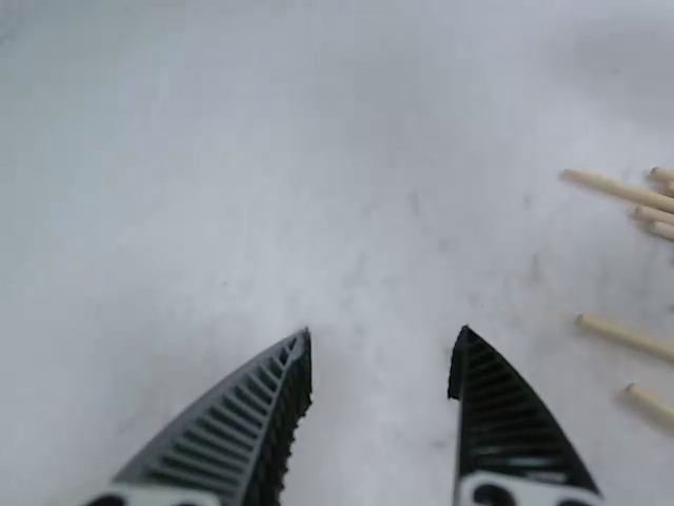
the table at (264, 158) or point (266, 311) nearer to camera point (266, 311)
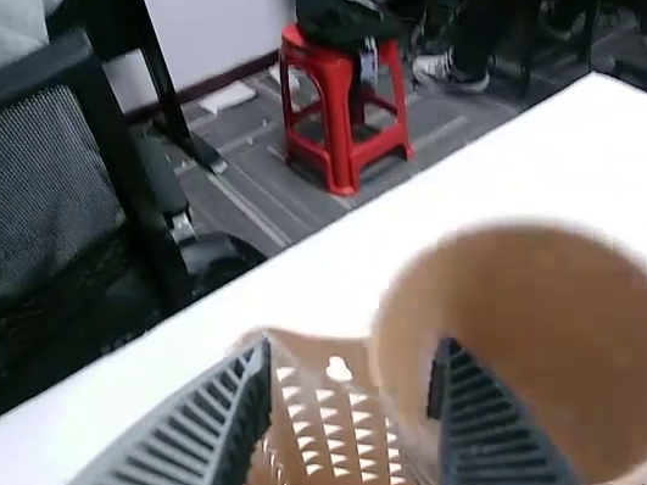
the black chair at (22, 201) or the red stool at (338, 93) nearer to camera black chair
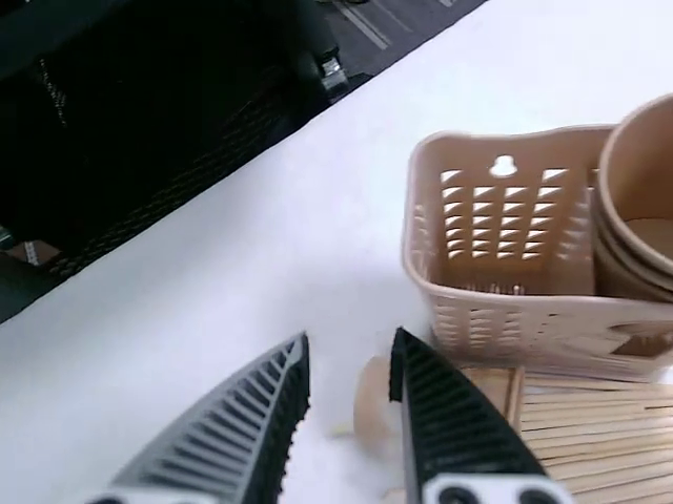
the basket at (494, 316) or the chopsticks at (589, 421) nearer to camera basket
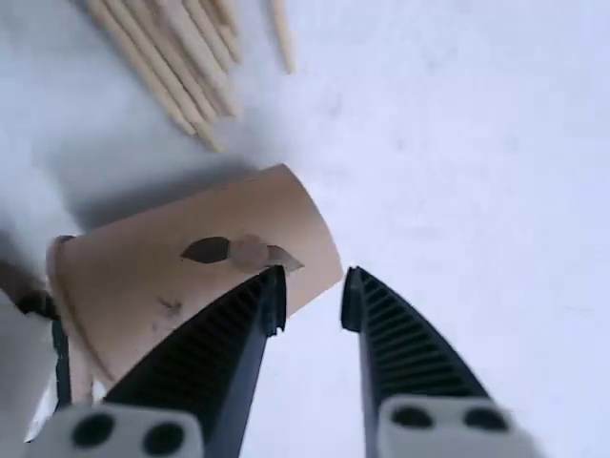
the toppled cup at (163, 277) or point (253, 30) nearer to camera toppled cup at (163, 277)
